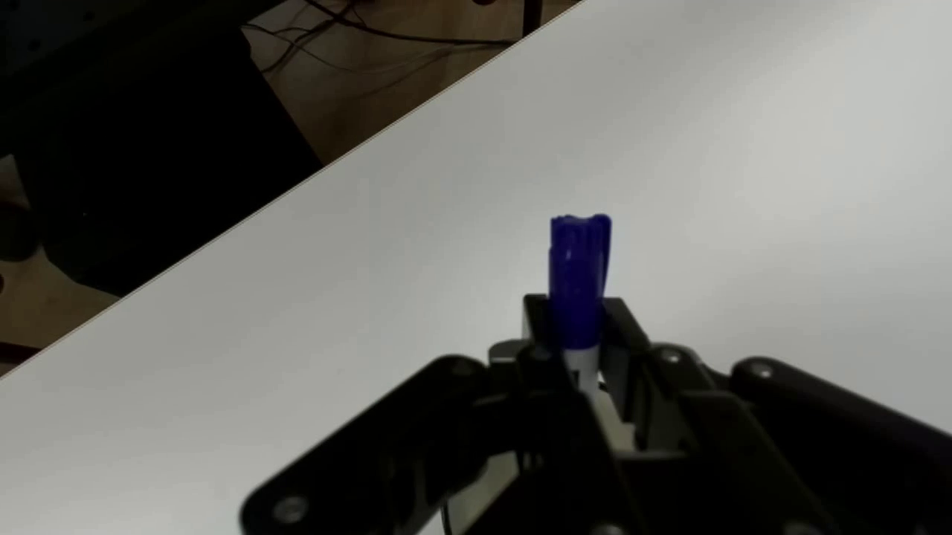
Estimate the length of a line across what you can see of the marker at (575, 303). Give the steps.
Real span: about 1.5 cm
Endpoints: (550, 302), (602, 305)
Span in pixels = sqrt((602 - 550)^2 + (305 - 302)^2) = 52 px
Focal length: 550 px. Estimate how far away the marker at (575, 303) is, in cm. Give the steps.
Distance = focal length * real span / span in pixels = 550 * 1.5 / 52 = 15.9 cm
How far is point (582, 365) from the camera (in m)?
0.159
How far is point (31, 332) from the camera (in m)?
1.107
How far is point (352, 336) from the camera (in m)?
0.324
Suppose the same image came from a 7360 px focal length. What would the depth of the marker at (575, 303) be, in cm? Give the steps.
Distance = focal length * real span / span in pixels = 7360 * 1.5 / 52 = 212.3 cm
